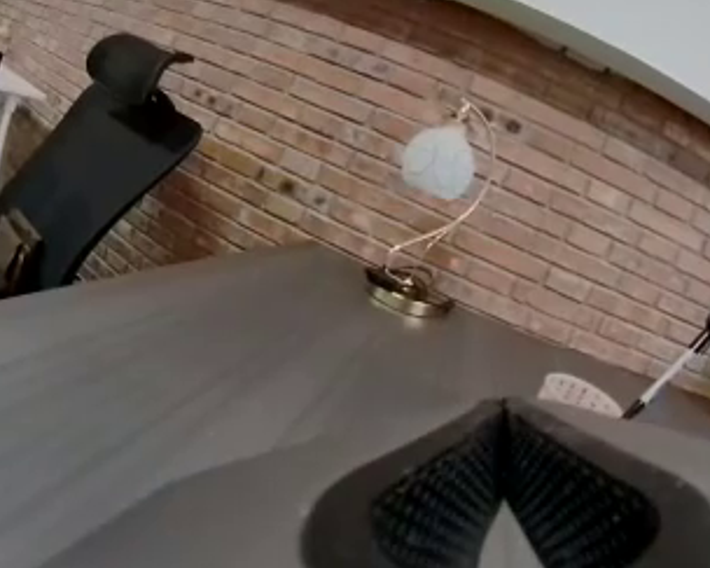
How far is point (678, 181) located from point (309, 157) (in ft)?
3.046

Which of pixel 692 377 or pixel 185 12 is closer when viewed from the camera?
pixel 692 377

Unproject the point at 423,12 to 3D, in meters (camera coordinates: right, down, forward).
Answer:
(0.123, -0.660, 0.708)

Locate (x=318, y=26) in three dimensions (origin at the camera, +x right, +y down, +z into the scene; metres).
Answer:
(-0.137, -0.649, 0.804)

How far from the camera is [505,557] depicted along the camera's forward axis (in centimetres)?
22.2

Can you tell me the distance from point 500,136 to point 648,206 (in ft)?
1.327

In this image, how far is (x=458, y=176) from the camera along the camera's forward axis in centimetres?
56.9

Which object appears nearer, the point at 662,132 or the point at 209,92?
the point at 662,132

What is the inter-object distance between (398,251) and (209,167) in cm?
57.6

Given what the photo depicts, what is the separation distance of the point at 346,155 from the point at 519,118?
425 millimetres

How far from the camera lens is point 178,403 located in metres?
0.292

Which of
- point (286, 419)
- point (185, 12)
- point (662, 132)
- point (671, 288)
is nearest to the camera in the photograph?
point (286, 419)

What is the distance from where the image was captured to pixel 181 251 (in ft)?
3.418

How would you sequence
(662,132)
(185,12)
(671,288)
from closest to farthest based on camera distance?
(662,132), (671,288), (185,12)

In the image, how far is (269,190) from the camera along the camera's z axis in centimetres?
92.0

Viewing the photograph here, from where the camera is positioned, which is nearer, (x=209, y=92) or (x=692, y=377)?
(x=692, y=377)

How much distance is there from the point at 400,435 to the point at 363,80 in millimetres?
783

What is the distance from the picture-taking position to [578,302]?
0.718 m

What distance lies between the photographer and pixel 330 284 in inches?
26.01

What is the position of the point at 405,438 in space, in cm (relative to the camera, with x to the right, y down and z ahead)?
(4.2, 15.1, 33.7)

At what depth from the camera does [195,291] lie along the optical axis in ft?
1.519

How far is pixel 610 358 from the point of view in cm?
71.4

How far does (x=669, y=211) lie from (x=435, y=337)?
0.650 m
